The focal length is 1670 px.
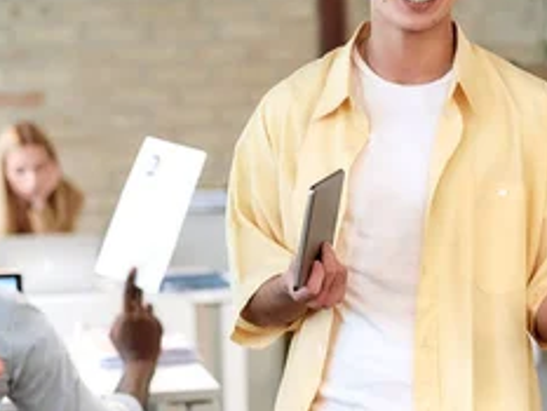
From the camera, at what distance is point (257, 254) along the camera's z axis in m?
2.23

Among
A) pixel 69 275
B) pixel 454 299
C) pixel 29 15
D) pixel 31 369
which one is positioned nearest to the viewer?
pixel 454 299

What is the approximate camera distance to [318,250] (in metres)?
2.02

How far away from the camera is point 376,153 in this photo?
2174 millimetres

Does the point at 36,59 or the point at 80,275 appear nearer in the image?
the point at 80,275

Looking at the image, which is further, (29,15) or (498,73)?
(29,15)

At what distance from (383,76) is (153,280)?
95cm

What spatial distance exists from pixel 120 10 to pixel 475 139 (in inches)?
209

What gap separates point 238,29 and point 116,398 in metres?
4.26

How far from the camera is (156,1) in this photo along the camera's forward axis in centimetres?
733

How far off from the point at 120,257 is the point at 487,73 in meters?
1.12

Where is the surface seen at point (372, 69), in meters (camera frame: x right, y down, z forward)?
(0.13, -0.18, 2.23)

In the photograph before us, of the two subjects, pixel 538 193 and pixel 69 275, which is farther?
pixel 69 275

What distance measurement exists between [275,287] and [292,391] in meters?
0.14

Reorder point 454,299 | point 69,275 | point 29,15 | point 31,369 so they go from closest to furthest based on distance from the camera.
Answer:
point 454,299, point 31,369, point 69,275, point 29,15

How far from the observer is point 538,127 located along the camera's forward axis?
2197 mm

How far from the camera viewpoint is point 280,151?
224 centimetres

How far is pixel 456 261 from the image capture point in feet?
6.99

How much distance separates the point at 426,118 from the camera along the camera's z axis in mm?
2174

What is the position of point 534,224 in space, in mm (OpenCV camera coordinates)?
(342, 25, 2183)

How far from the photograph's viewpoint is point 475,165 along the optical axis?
7.04ft

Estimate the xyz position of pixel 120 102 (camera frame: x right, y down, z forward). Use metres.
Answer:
(-0.66, -0.45, 7.36)

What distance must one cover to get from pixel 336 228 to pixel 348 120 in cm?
14
